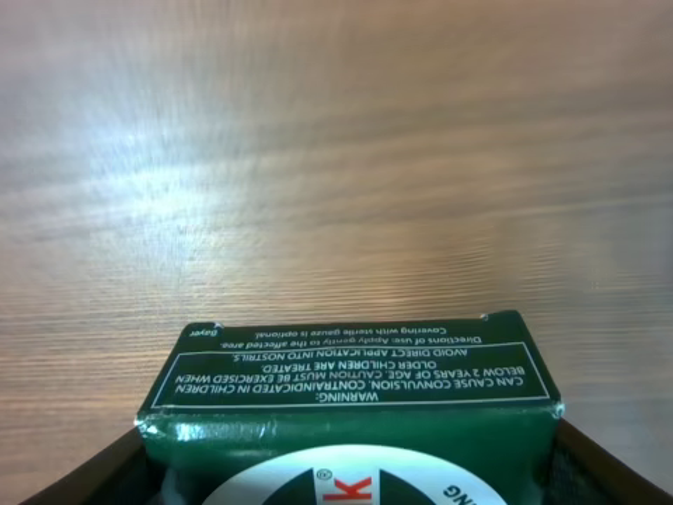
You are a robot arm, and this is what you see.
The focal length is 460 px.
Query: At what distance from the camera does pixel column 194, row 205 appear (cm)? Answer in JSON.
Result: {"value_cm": 23.7}
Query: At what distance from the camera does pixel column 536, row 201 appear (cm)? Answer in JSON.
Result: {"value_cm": 22.5}
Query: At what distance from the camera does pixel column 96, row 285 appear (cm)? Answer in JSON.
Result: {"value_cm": 24.7}
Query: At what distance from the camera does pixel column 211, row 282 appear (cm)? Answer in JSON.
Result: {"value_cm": 24.2}
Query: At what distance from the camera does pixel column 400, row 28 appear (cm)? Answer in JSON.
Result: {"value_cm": 21.8}
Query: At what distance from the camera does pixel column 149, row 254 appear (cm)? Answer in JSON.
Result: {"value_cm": 24.3}
